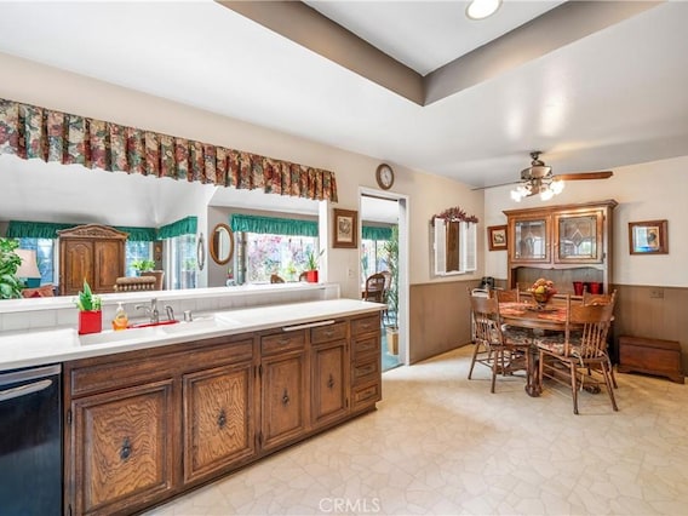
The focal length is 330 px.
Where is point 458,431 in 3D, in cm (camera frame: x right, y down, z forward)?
(87, 132, 247)

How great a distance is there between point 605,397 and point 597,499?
1.63m

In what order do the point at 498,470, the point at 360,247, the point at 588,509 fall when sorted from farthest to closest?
the point at 360,247
the point at 498,470
the point at 588,509

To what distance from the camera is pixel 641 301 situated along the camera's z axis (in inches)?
153

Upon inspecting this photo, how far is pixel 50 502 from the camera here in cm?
146

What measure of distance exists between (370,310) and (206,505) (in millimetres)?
1628

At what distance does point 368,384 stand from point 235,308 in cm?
128

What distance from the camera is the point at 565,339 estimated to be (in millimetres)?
2943

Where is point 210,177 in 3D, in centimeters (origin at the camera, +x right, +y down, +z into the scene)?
(-100, -60, 246)

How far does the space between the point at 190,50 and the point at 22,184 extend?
4.11 metres

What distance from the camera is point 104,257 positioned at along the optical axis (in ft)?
16.9

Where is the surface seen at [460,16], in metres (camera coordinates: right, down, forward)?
(0.63, -1.29, 1.74)

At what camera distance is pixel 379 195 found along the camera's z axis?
387 centimetres

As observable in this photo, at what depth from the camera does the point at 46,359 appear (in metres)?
1.43

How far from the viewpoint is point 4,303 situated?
6.31 feet

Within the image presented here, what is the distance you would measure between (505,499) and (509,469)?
29cm

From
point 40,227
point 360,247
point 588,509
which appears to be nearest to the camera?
point 588,509

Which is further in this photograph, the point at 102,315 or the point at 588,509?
the point at 102,315

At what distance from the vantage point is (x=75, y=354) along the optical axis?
4.90 ft

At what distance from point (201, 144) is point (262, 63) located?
85 centimetres

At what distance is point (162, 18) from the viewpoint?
1.54 m

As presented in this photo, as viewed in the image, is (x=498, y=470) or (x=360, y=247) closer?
(x=498, y=470)

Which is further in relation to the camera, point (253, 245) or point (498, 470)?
point (253, 245)
